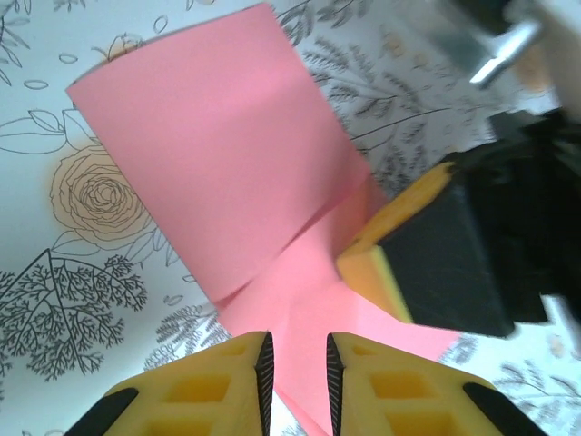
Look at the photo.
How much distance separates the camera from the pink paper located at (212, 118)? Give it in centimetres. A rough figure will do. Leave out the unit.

15

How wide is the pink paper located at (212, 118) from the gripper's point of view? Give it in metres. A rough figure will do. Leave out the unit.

0.10

